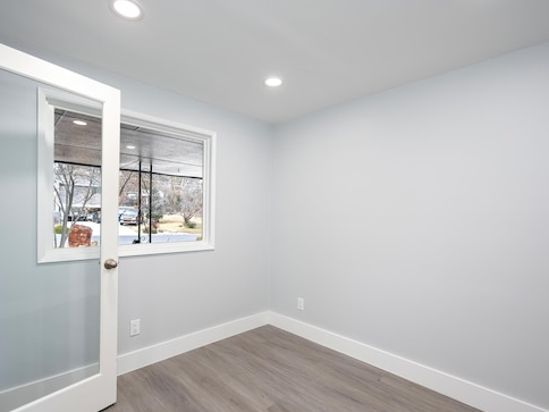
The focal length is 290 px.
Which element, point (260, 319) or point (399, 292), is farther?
point (260, 319)

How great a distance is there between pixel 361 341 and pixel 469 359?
0.83m

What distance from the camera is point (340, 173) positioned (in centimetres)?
297

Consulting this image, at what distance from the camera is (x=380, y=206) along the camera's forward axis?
2.68m

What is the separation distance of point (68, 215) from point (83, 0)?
1218 millimetres

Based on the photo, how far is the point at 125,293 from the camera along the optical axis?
2.30 metres

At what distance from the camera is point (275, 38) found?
1885mm

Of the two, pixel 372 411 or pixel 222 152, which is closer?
pixel 372 411

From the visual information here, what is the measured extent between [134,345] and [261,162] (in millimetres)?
2278

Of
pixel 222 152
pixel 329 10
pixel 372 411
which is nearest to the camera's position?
pixel 329 10

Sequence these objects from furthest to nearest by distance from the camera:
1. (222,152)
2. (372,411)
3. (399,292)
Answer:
(222,152) > (399,292) > (372,411)

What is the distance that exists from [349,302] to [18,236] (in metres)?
2.65

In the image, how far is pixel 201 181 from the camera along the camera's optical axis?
3.06m

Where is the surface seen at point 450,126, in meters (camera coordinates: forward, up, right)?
(2.35, 0.59, 1.31)

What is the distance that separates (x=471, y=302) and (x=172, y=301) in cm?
240

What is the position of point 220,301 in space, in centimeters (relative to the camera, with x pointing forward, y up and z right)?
(303, -101, -58)

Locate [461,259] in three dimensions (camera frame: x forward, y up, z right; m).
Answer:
(2.26, -0.40, 1.35)

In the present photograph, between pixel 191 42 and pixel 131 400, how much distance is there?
96.2 inches

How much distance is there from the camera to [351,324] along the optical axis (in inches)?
111

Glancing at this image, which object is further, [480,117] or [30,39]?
[480,117]

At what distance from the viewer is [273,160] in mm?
3591

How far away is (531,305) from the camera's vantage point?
6.52 ft

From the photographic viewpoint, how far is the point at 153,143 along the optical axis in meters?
2.79
